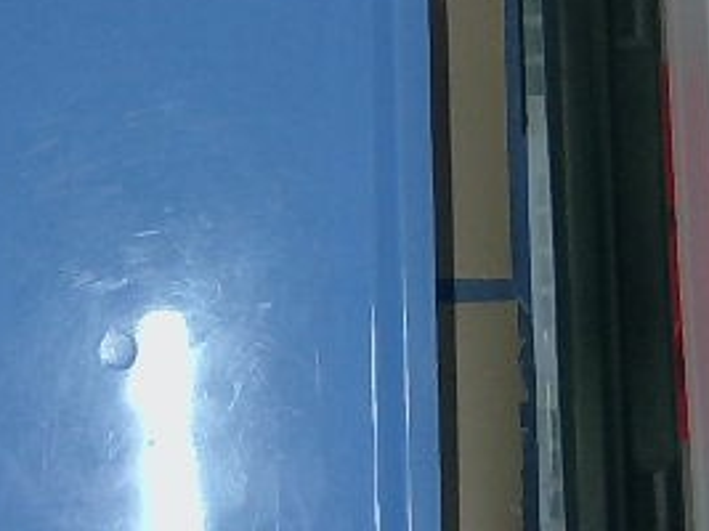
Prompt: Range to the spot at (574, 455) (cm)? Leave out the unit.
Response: 34.0

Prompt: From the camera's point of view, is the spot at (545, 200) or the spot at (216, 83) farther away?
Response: spot at (216, 83)

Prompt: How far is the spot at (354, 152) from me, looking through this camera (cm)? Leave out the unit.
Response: 51.7

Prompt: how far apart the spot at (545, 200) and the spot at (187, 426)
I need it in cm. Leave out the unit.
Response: 23.1

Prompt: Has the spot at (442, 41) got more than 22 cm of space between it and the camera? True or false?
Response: true

